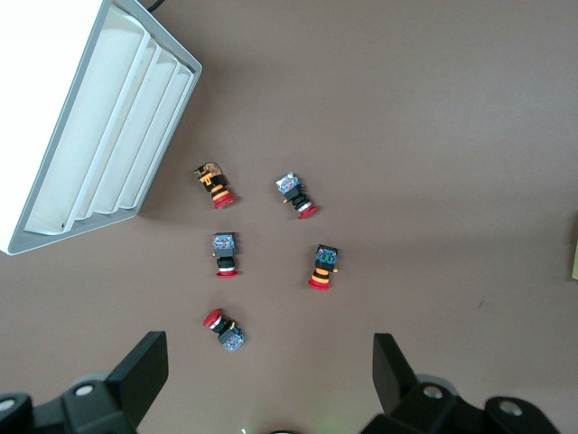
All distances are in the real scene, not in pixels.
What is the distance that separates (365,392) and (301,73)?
60.1cm

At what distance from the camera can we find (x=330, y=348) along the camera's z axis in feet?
2.17

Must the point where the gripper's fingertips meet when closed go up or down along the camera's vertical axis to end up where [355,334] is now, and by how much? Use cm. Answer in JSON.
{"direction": "down", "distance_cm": 15.0}

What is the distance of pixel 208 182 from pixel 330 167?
8.23 inches

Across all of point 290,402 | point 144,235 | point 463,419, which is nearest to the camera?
point 463,419

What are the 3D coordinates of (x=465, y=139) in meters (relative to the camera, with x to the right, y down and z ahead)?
(0.298, -0.139, 0.596)

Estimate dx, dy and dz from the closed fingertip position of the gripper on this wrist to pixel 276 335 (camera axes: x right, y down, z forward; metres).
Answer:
(-0.018, 0.155, 0.497)

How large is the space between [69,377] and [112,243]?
0.29m

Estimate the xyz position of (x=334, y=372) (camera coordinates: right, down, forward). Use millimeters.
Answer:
(82, 290, 671)

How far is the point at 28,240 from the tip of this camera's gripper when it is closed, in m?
0.35

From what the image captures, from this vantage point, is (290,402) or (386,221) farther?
(290,402)

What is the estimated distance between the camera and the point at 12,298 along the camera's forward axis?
66.1 cm

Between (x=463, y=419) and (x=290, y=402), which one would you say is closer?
(x=463, y=419)

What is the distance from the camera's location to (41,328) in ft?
2.20

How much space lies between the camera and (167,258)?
2.105 feet

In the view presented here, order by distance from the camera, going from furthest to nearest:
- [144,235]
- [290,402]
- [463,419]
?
[290,402] → [144,235] → [463,419]

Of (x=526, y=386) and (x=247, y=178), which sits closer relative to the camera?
(x=247, y=178)

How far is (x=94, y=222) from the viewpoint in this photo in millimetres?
496

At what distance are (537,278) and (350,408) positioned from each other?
42.7 cm

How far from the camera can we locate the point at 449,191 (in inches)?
24.05

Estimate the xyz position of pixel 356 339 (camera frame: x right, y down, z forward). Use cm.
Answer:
(12.2, 22.4, 65.9)

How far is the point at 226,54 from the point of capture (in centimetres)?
58.2

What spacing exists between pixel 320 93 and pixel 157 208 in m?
0.35

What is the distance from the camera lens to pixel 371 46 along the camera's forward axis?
1.887 ft

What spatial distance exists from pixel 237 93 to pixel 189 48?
109 mm

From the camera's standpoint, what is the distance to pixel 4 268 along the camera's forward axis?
65.2 cm

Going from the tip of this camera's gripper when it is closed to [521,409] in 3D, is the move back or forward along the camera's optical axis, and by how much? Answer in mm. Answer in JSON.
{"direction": "back", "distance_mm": 69}
